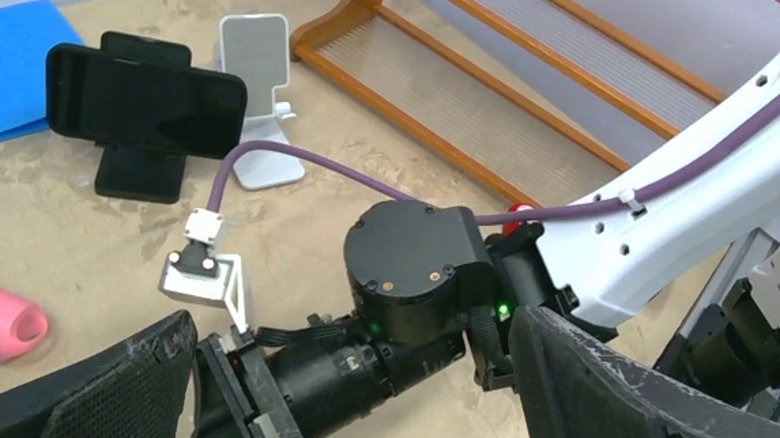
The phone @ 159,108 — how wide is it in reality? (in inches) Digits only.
2.8
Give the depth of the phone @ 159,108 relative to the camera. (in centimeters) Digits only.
47.2
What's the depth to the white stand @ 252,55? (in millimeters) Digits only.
529
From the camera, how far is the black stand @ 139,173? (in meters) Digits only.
0.512
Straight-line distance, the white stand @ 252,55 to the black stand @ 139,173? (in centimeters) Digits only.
14.6
